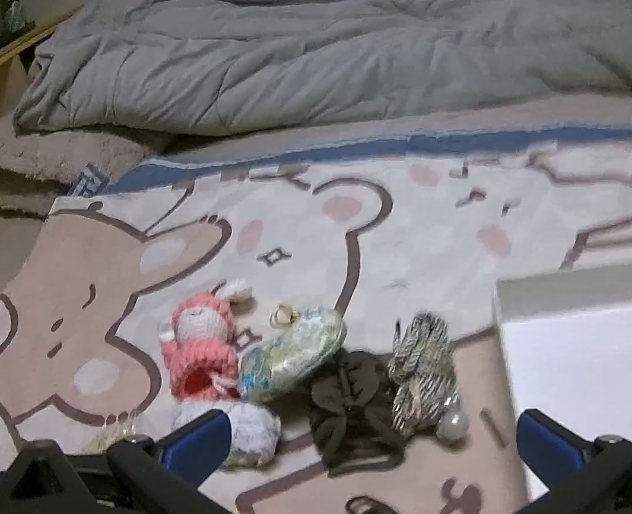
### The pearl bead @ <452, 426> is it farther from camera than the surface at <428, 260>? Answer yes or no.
no

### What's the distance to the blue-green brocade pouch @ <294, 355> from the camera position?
27.7 cm

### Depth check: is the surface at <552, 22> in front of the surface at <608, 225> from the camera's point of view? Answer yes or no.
no

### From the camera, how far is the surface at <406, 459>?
26.8 cm

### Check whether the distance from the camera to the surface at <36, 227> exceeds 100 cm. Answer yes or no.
no

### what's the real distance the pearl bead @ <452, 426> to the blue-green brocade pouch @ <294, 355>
11.0 cm

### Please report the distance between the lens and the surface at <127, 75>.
66.2 cm

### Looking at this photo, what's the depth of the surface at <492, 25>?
62.2 cm

